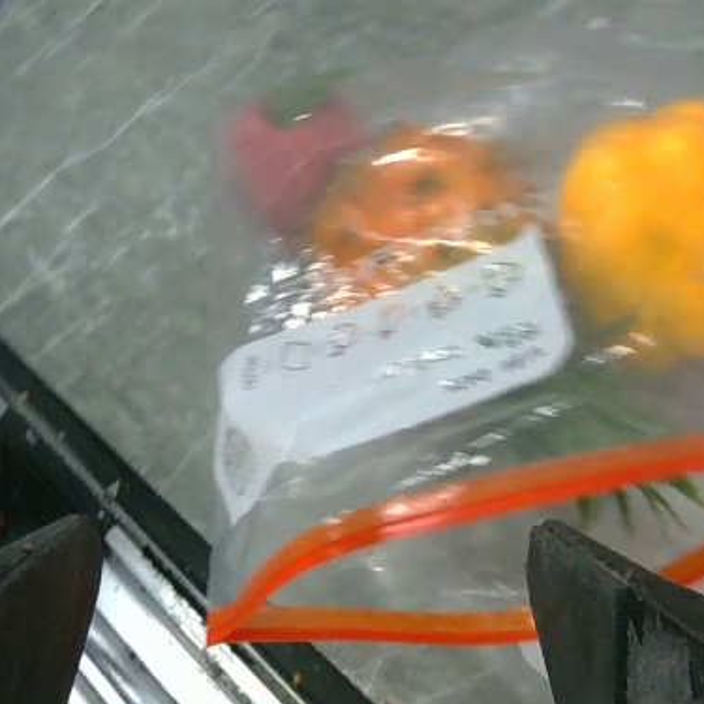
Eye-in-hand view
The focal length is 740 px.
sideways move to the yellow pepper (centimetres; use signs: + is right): 11
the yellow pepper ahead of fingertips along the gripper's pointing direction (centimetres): 11
